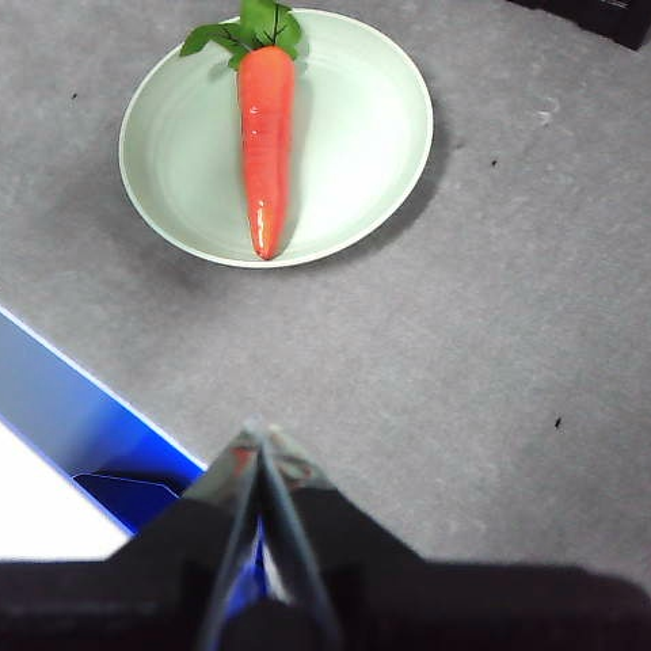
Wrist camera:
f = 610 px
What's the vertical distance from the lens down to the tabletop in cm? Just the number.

33.5

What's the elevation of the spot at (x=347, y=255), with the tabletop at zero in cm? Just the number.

0.0

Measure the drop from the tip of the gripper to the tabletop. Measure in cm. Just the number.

20.2

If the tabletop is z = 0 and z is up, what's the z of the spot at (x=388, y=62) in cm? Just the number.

1.9

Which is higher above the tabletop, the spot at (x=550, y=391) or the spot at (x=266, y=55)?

spot at (x=266, y=55)

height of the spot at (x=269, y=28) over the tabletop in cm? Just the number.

3.0

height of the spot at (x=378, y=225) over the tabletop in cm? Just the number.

1.7

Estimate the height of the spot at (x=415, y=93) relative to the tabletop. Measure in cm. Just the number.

2.1

